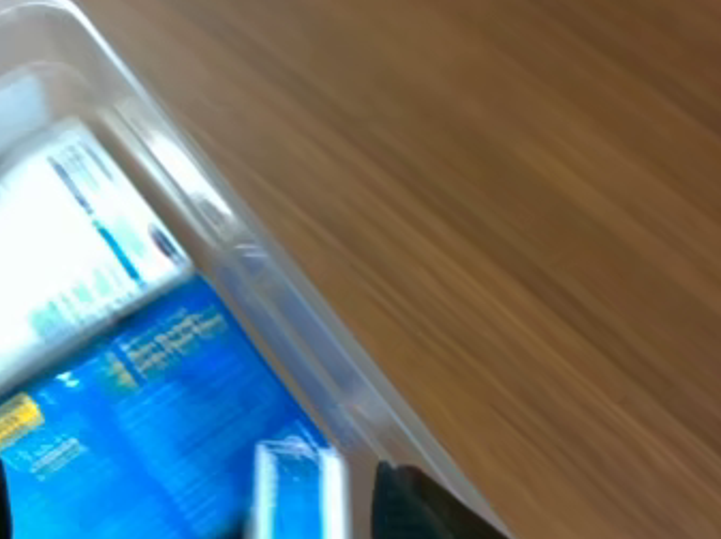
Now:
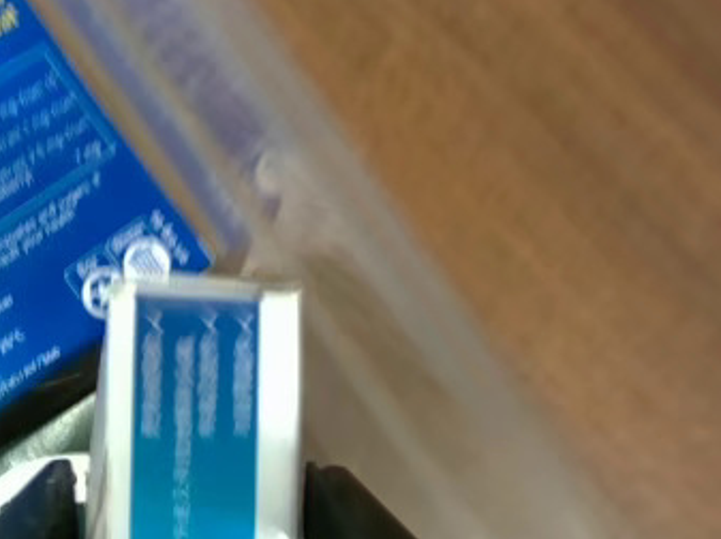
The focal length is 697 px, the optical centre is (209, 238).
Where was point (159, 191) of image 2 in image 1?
[301, 413]
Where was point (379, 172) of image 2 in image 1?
[432, 402]
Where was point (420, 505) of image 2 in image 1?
out of view
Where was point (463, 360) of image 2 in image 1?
out of view
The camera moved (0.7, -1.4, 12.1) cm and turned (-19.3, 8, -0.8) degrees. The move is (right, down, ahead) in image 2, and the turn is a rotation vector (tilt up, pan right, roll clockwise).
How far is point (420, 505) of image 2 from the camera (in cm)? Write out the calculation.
Match in image 1: out of view, so can't triangulate
Depth by eye ≈ 17.1 cm
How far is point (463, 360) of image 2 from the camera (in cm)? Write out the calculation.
Match in image 1: out of view, so can't triangulate
Depth by eye ≈ 17.4 cm
